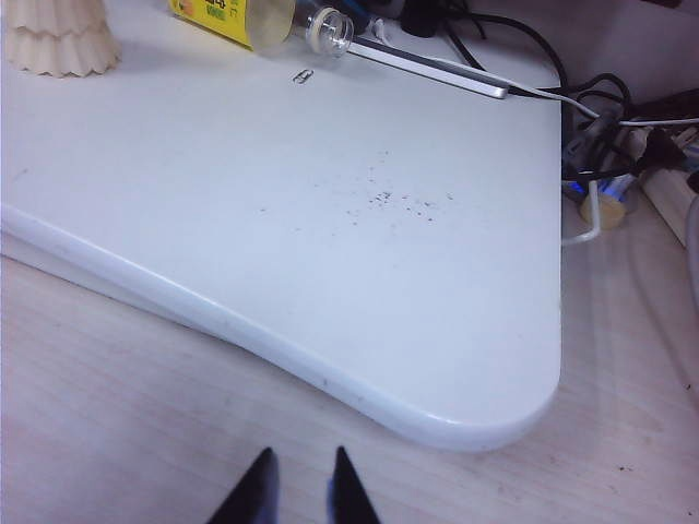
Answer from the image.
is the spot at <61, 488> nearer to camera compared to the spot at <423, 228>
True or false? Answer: True.
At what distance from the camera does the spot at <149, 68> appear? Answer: It's roughly 33.7 centimetres from the lens.
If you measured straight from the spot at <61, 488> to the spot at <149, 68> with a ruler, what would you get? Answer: approx 26.4 centimetres
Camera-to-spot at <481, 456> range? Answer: That's 23.0 centimetres.
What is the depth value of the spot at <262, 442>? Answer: Its depth is about 21.5 centimetres.
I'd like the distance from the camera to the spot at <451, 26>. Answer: The depth is 52.1 centimetres.
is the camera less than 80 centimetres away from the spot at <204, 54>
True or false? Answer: True.
